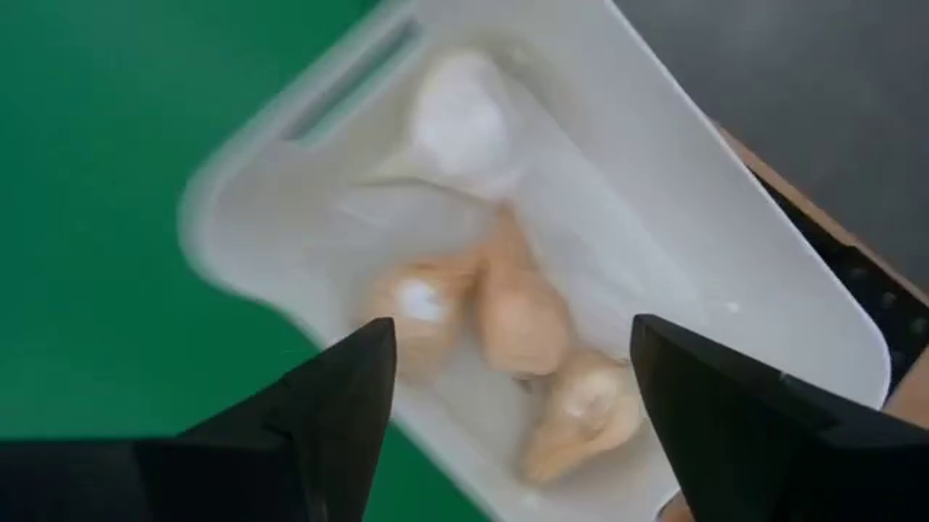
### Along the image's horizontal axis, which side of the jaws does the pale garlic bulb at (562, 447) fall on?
right

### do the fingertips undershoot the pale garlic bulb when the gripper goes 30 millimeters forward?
Yes

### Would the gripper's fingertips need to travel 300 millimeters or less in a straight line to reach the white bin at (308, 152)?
Yes

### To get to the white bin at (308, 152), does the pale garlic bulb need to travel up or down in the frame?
up

